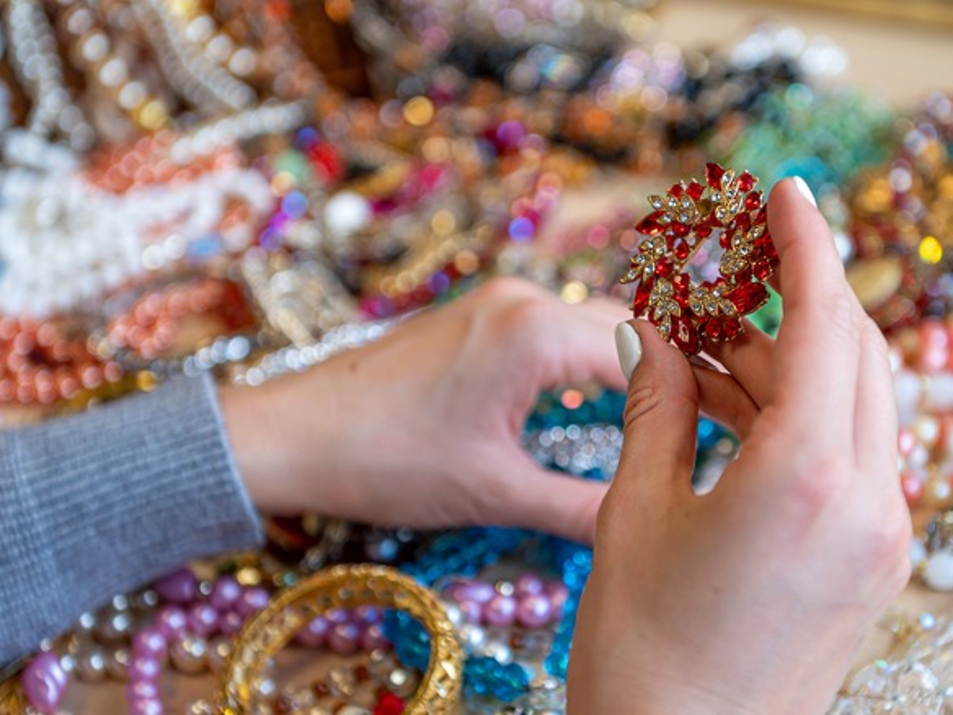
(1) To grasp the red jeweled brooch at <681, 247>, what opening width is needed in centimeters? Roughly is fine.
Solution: approx. 5 cm
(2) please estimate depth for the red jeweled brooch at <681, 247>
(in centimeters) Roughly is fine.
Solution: approx. 49 cm
